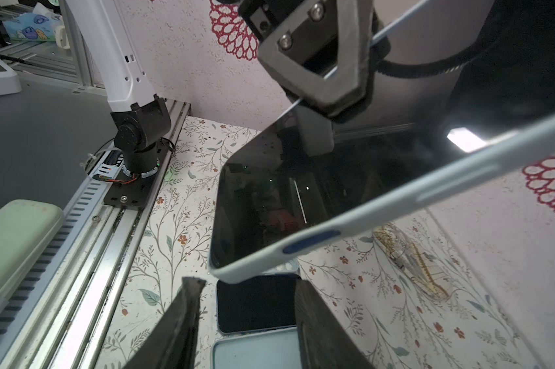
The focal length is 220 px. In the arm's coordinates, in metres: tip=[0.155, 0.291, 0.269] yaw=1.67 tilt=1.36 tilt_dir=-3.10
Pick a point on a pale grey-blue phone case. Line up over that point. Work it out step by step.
Pale grey-blue phone case: pixel (379, 208)
Going straight down, the gripper lands at: (247, 292)
Error right in the picture ≈ 0.024 m
Error up in the picture ≈ 0.000 m
Picture right, in the arm's axes = (cos(yaw), sin(yaw)) = (cos(1.67), sin(1.67)) = (-0.099, 0.995)
Picture up, in the arm's axes = (-sin(yaw), cos(yaw)) = (-0.995, -0.099)
Move = error right × picture right + error up × picture up = 0.024 × (-0.099, 0.995) + 0.000 × (-0.995, -0.099) = (-0.002, 0.024) m
Goal = tip + move = (0.155, 0.291) + (-0.002, 0.024) = (0.153, 0.315) m
Length of the move = √((-0.002)² + 0.024²) = 0.024 m
Lined up before the move (within 0.02 m)? 0.024 ≥ 0.02, so no
